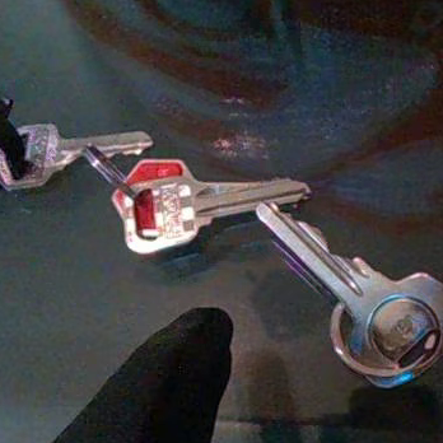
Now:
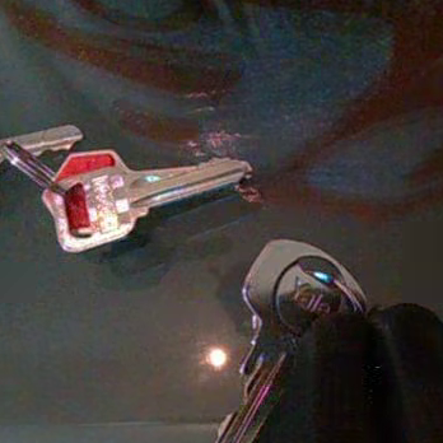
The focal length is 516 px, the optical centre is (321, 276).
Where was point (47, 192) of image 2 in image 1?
[118, 194]
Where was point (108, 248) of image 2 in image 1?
[170, 251]
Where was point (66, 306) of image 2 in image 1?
[126, 300]
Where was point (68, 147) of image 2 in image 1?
[138, 152]
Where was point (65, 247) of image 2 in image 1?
[132, 247]
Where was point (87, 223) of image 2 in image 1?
[153, 226]
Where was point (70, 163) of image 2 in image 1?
[140, 168]
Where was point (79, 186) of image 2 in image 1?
[148, 191]
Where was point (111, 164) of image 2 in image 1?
[179, 174]
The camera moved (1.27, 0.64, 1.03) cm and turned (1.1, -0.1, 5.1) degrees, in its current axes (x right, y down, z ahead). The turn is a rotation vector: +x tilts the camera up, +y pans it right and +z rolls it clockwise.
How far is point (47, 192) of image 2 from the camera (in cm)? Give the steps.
Same point in image 1: (118, 194)
Lens distortion: small
Without the rotation = (118, 194) rotated by (-1.1, 0.1, -5.1) degrees = (114, 222)
Shift in x = 114 - 47 = 67 px
Pixels from centre = 114 - 321 = -207 px
Depth = (focal length * move right - pixels from centre * move ahead) / shift = (516 * 1.27 - (-207) * 1.03) / 67 = (655.32 - (-213.21)) / 67 = 868.53 / 67 = 13.0 cm
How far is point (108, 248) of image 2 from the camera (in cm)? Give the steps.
Same point in image 1: (170, 251)
Lens distortion: small
Without the rotation = (170, 251) rotated by (-1.1, 0.1, -5.1) degrees = (170, 274)
Shift in x = 170 - 108 = 62 px
Pixels from centre = 170 - 321 = -151 px
Depth = (focal length * move right - pixels from centre * move ahead) / shift = (516 * 1.27 - (-151) * 1.03) / 62 = (655.32 - (-155.53)) / 62 = 810.85 / 62 = 13.1 cm
